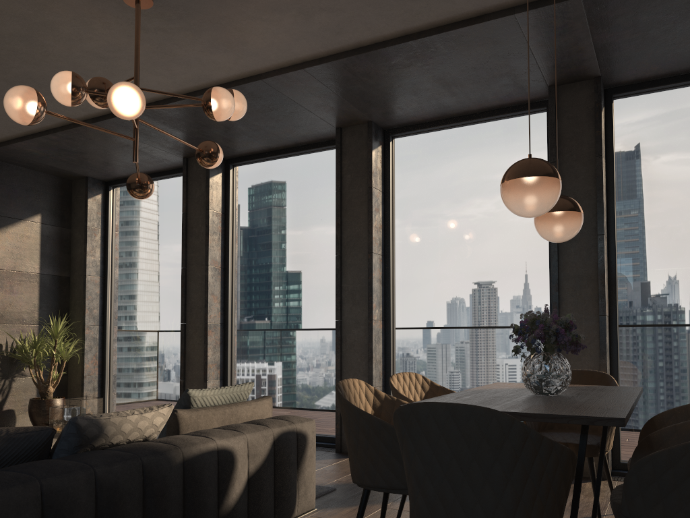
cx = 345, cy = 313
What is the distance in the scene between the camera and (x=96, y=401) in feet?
14.8

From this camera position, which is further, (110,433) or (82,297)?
(82,297)

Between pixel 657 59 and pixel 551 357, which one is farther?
pixel 657 59

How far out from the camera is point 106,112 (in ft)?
17.5

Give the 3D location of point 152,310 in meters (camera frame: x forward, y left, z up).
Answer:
(7.02, 2.27, 0.04)

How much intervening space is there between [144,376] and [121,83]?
460 centimetres

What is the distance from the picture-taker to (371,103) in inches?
197

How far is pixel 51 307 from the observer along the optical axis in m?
7.11

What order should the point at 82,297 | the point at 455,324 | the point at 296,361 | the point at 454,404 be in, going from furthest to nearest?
the point at 82,297 > the point at 296,361 > the point at 455,324 > the point at 454,404

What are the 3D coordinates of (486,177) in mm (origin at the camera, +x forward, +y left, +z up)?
(5168, -1226, 1179)

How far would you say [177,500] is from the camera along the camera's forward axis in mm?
2365

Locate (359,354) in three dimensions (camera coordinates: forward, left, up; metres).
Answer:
(5.39, -0.13, -0.37)

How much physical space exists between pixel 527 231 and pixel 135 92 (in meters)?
3.28

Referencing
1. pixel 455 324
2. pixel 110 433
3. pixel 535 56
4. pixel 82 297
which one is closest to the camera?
pixel 110 433

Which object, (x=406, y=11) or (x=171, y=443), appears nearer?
(x=171, y=443)

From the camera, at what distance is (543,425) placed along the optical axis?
3.65 metres

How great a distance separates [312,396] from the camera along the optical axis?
233 inches

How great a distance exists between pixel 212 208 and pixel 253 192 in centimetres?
46

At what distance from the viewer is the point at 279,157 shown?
623 centimetres

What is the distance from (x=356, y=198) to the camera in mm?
5468

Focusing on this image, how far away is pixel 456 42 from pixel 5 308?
552 centimetres

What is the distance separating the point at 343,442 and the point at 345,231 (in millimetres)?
1937

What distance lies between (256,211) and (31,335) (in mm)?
3043
